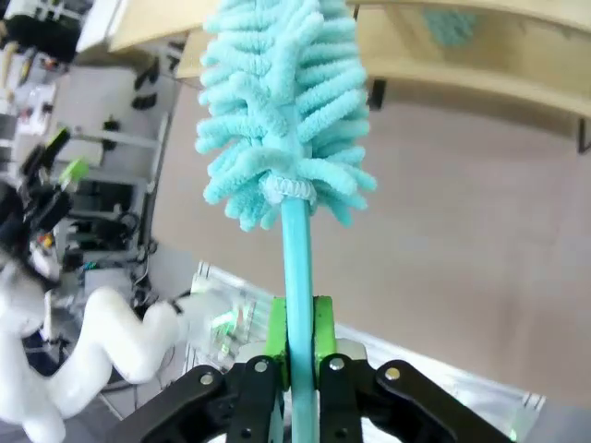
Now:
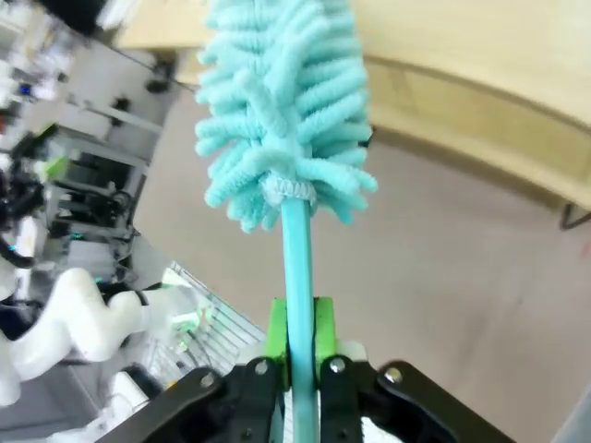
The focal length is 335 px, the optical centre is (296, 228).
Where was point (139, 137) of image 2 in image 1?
[136, 156]
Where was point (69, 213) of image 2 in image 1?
[79, 245]
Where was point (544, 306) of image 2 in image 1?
[579, 230]
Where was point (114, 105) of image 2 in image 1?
[105, 128]
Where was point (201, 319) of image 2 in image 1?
[239, 319]
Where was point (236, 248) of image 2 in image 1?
[266, 234]
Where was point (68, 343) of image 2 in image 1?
[109, 366]
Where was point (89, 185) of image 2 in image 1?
[94, 211]
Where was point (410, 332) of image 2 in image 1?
[459, 281]
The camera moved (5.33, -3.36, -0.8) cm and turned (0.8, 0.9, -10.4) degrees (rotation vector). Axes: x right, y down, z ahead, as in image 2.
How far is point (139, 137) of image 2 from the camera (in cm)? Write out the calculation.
Same point in image 1: (136, 156)
Lens distortion: too large to triangulate
Estimated depth ≈ 241.7 cm
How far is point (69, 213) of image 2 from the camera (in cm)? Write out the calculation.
Same point in image 1: (79, 245)
Lens distortion: too large to triangulate
Estimated depth ≈ 201.9 cm
